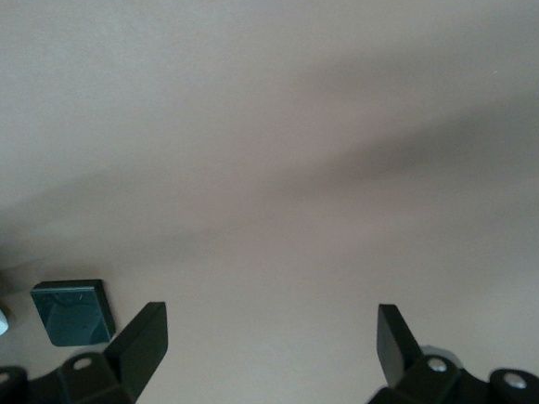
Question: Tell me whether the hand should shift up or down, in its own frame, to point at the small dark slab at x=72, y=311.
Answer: down

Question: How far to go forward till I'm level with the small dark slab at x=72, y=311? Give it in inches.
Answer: 9.1 in

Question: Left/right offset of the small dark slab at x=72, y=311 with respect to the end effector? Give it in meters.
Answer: 0.245 m to the left

